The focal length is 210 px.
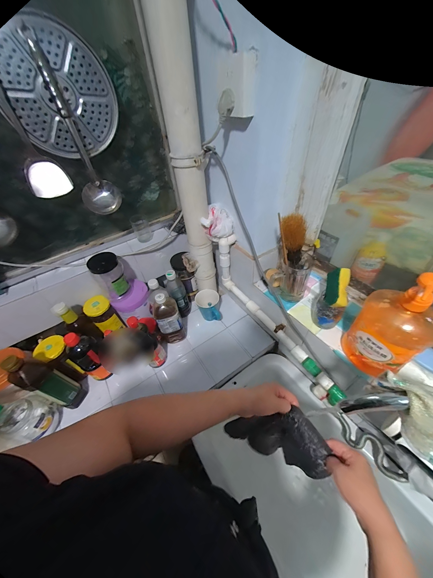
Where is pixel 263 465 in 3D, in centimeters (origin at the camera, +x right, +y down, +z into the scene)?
(16.2, 60.6, 72.2)

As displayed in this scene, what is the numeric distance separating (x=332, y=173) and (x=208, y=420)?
587mm

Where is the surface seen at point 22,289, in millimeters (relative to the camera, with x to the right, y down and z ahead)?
(-605, 2, 657)

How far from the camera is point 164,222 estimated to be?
2.655 feet

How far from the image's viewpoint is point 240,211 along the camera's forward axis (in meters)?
0.559

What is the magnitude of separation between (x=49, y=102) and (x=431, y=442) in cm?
95.2

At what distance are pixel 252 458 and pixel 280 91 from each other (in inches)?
40.65

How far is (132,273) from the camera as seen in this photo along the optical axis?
2.530 ft

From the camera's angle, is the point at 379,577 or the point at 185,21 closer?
the point at 379,577

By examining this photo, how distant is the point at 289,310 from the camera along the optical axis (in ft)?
2.029

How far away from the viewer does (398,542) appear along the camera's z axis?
0.816 feet

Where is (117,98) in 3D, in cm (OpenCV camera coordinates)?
(-26.0, -49.8, 54.8)

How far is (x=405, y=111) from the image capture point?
101.8 centimetres

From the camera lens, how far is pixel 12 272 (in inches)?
25.19

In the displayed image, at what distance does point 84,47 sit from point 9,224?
45.0cm

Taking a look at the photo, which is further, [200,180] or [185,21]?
[200,180]

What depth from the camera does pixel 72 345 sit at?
0.585 meters

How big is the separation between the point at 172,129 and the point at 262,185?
0.776 feet

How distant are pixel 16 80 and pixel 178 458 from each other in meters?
0.962

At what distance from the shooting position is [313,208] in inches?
22.19

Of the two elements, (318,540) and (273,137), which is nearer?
(273,137)

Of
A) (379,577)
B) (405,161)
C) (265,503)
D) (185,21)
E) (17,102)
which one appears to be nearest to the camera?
(379,577)

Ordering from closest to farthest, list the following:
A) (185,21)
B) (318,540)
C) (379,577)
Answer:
(379,577), (185,21), (318,540)
